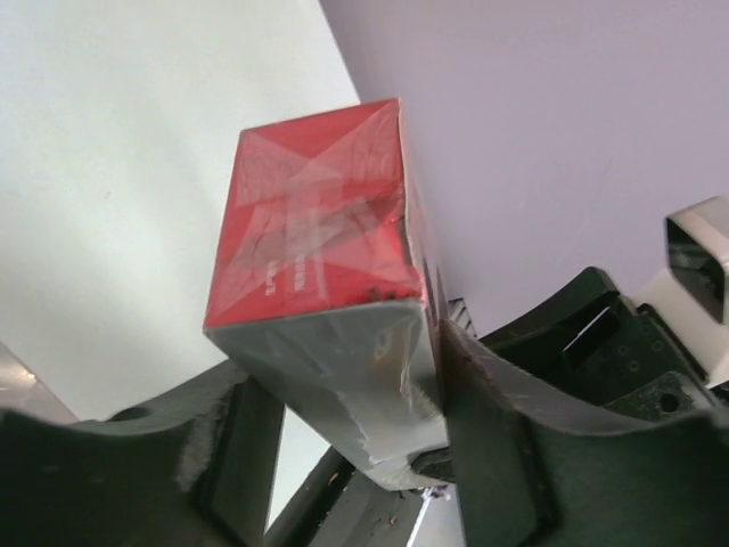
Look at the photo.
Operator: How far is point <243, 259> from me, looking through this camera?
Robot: approx. 8.8 centimeters
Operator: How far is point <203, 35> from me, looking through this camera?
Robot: approx. 44.5 centimeters
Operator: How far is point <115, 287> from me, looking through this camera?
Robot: approx. 30.7 centimeters
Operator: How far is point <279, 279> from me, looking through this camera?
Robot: approx. 8.3 centimeters
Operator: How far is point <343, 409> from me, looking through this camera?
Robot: approx. 12.3 centimeters
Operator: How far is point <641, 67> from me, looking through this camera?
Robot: approx. 60.5 centimeters
